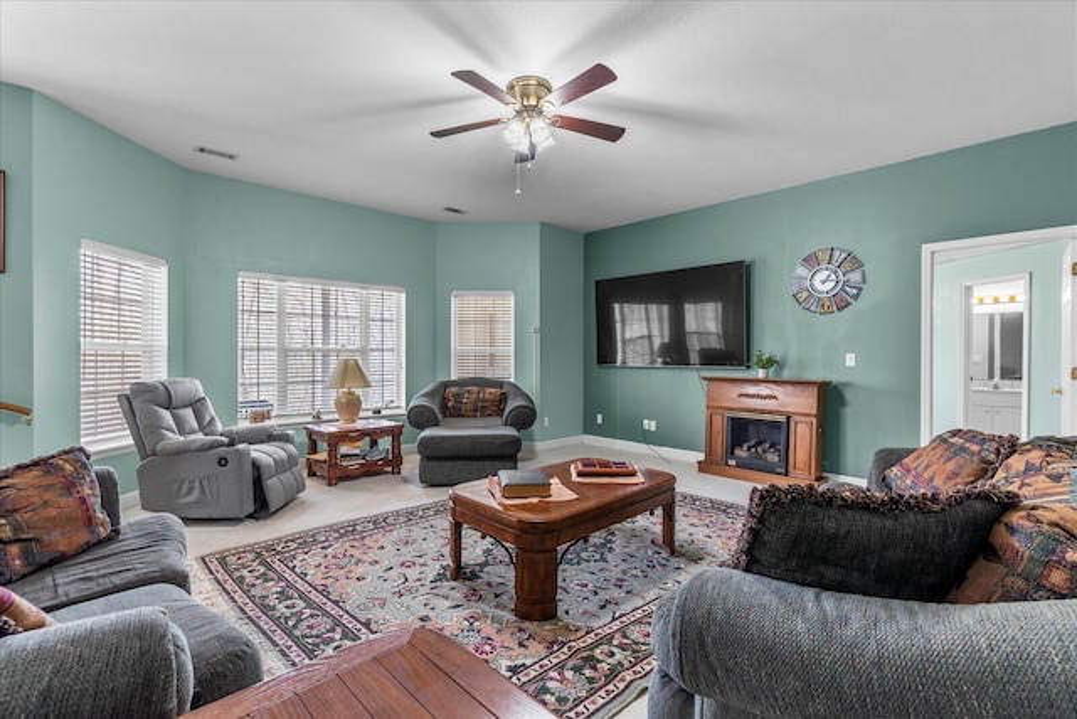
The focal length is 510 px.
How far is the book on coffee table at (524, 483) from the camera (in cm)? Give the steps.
Opposite edges: (497, 485), (551, 484)
True size: about 25.8 cm
Apparent size = sqrt((551 - 497)^2 + (485 - 484)^2) = 54 px
Distance = focal length * true size / apparent size = 510 * 25.8 / 54 = 243.7 cm
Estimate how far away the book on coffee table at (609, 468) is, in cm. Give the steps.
Opposite edges: (573, 467), (636, 468)
True size: about 35.6 cm
Apparent size = sqrt((636 - 573)^2 + (468 - 467)^2) = 63 px
Distance = focal length * true size / apparent size = 510 * 35.6 / 63 = 288.2 cm
